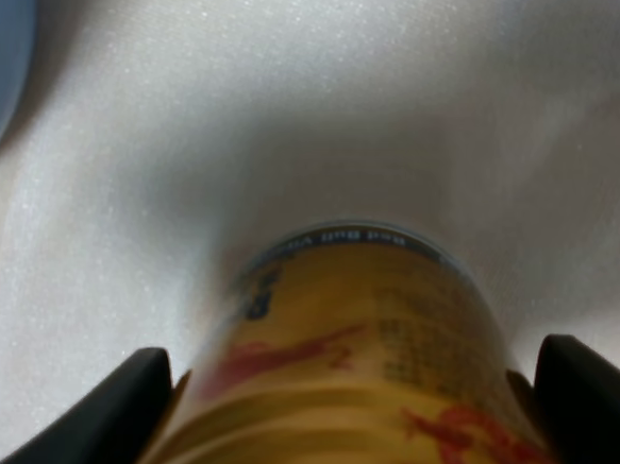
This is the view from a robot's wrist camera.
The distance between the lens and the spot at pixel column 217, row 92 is 0.142 m.
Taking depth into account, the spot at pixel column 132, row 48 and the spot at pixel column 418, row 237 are 0.075 m apart.
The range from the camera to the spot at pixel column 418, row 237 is 0.146 m.
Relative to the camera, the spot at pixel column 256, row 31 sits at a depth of 0.137 m.
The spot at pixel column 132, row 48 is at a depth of 0.140 m.
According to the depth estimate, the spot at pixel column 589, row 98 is 0.135 m from the camera.
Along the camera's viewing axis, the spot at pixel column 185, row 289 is 0.156 m out.
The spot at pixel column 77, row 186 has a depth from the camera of 0.150 m.
